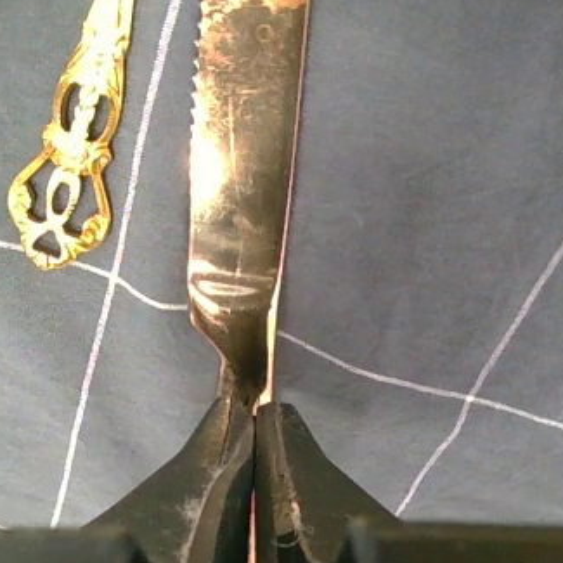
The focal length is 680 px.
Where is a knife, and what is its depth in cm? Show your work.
Position in the image: (255, 110)
Opposite edges: (190, 154), (294, 164)
Apparent size = sqrt((294 - 190)^2 + (164 - 154)^2) = 104 px
True size: about 2.0 cm
Distance = focal length * true size / apparent size = 680 * 2.0 / 104 = 13.1 cm
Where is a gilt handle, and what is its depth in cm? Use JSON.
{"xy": [82, 125], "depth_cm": 12.9}
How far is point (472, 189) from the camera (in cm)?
13.2
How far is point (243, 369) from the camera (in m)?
0.15
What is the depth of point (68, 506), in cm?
18.9
